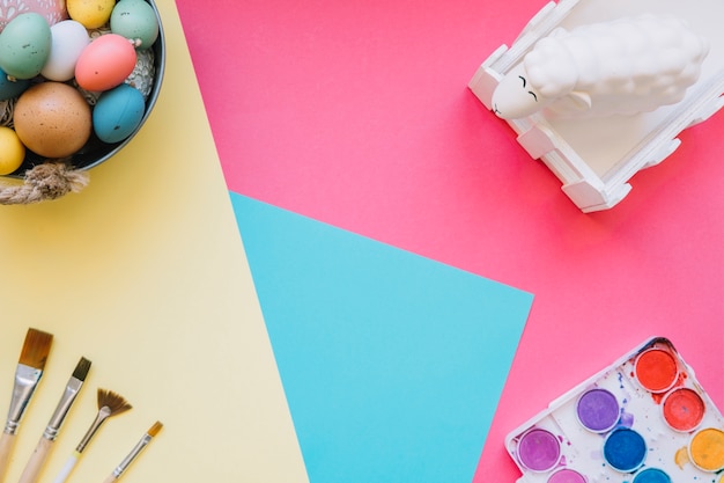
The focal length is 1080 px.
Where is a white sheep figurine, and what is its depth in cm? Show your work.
Position in the image: (605, 70)
Edges: (494, 93), (707, 46)
Apparent span = √((707 − 494)² + (93 − 46)²) = 218 px
Real span ≈ 13.3 cm
Distance from the camera = focal length × real span / apparent span = 1080 × 13.3 / 218 = 65.9 cm
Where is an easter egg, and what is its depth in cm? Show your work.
Position in the image: (52, 119)
Edges: (17, 100), (87, 140)
Apparent span = √((87 − 17)² + (140 − 100)²) = 81 px
Real span ≈ 4.8 cm
Distance from the camera = focal length × real span / apparent span = 1080 × 4.8 / 81 = 64.0 cm
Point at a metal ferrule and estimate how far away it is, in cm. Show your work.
Position in the image: (63, 408)
Edges: (46, 438), (78, 379)
Apparent span = √((78 − 46)² + (438 − 379)²) = 67 px
Real span ≈ 4.5 cm
Distance from the camera = focal length × real span / apparent span = 1080 × 4.5 / 67 = 72.5 cm
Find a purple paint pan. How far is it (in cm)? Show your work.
Position in the image: (598, 410)
Edges: (586, 392), (608, 430)
Apparent span = √((608 − 586)² + (430 − 392)²) = 44 px
Real span ≈ 3.0 cm
Distance from the camera = focal length × real span / apparent span = 1080 × 3.0 / 44 = 73.6 cm
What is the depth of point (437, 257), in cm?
75.7
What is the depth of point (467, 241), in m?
0.76
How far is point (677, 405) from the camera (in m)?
0.74
